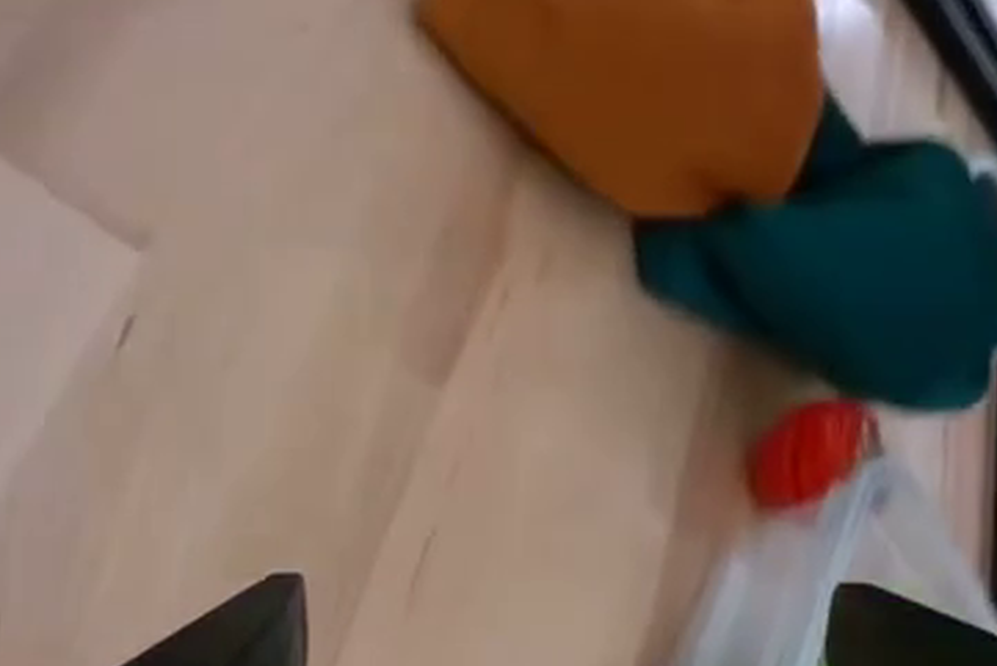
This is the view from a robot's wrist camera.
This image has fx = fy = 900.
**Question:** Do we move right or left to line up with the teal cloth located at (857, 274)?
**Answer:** Right, judging by the image.

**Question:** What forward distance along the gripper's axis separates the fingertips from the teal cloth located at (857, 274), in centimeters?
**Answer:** 26.5 cm or so.

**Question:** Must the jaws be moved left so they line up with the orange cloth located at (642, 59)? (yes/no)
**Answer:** no

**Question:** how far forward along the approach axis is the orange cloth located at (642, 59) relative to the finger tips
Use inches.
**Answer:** Approximately 9.0 in.

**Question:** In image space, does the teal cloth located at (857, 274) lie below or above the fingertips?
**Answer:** The teal cloth located at (857, 274) appears above the fingertips in the camera image.

